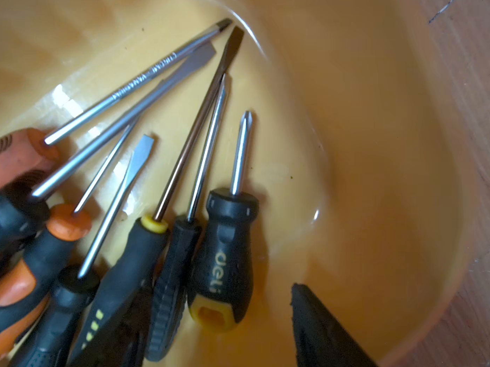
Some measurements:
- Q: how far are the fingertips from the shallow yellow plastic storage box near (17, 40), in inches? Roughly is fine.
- 6 inches
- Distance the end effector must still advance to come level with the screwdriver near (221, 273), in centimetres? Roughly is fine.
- 3 centimetres
